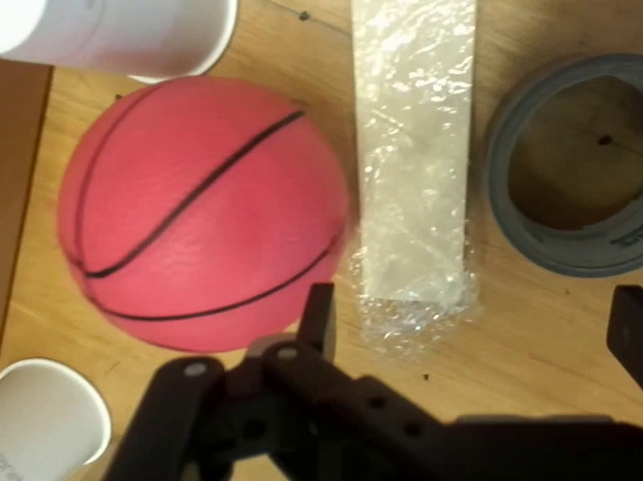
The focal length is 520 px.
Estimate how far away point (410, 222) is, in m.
0.269
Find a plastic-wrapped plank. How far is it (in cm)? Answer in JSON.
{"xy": [413, 144], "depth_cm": 25.0}
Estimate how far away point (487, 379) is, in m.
0.302
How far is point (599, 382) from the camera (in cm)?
29.1
